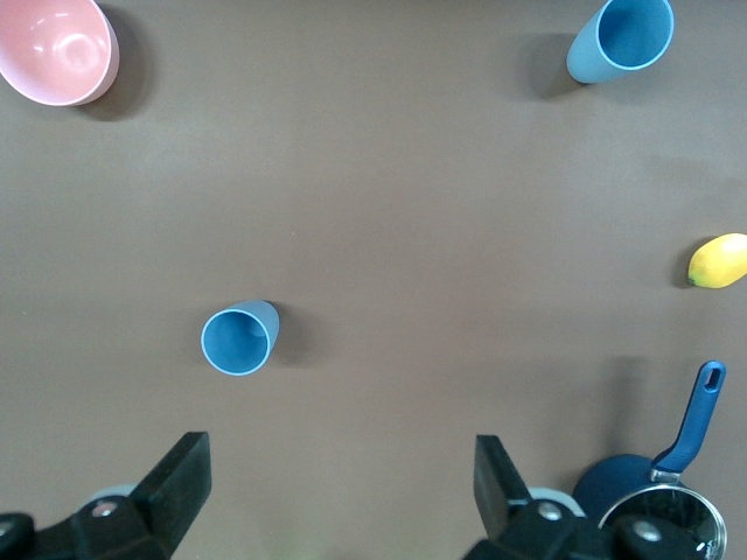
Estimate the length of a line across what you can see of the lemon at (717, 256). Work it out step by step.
True size ≈ 6.4 cm
Endpoints: (717, 237), (717, 287)
Apparent size = 287 - 237 = 50 px
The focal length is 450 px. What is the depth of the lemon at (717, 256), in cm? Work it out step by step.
Distance = focal length · true size / apparent size = 450 · 6.4 / 50 = 57.6 cm
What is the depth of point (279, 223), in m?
0.59
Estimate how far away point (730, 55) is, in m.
0.56
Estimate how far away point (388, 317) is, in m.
0.62
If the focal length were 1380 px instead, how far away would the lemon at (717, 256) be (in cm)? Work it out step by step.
Distance = focal length · true size / apparent size = 1380 · 6.4 / 50 = 176.6 cm
